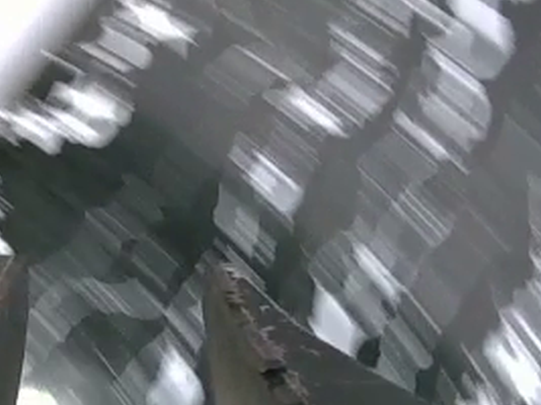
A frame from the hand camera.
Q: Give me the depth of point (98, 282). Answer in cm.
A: It's roughly 32.3 cm from the lens.
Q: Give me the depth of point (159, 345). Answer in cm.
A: It's roughly 33.3 cm from the lens.
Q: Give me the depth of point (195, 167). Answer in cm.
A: It's roughly 34.3 cm from the lens.
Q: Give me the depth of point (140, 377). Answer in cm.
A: It's roughly 32.9 cm from the lens.
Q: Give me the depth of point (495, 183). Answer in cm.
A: It's roughly 40.6 cm from the lens.
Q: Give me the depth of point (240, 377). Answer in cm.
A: It's roughly 11.7 cm from the lens.
